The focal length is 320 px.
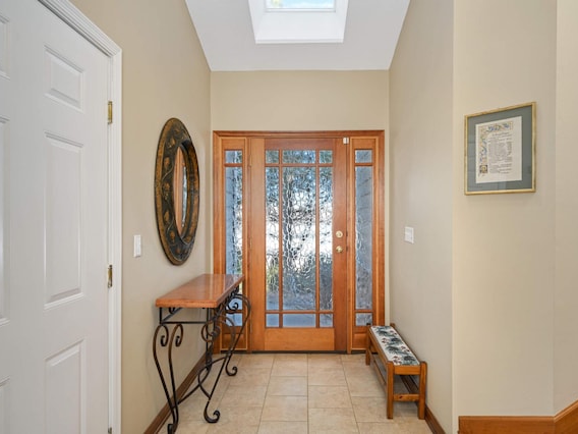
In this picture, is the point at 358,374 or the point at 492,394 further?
the point at 358,374

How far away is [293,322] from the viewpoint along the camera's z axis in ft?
10.4

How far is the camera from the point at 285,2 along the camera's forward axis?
110 inches

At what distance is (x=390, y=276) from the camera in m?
3.05

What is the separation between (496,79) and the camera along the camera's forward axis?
5.43 ft

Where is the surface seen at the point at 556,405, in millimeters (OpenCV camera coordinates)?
(1347, 951, 1527)

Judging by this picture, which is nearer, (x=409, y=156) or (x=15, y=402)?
(x=15, y=402)

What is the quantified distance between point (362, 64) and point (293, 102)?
75 cm

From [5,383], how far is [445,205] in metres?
2.09

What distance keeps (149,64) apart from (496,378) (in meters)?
2.71

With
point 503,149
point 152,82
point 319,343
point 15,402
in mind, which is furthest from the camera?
point 319,343

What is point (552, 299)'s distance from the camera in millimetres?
1502

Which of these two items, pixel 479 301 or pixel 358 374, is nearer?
pixel 479 301

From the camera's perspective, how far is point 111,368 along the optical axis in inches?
63.3

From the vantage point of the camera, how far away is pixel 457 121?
174cm

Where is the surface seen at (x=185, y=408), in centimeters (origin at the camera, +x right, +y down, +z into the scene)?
(-73, 136, 228)

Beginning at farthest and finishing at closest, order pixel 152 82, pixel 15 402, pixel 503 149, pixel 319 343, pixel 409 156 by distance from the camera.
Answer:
pixel 319 343
pixel 409 156
pixel 152 82
pixel 503 149
pixel 15 402

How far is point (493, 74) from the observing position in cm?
166

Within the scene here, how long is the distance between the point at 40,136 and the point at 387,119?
274cm

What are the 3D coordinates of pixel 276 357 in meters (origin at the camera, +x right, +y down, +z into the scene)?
(-0.12, 1.36, 3.07)

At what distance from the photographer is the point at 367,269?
3124 mm

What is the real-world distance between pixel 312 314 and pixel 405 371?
1.22m

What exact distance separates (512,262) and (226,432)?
198 cm
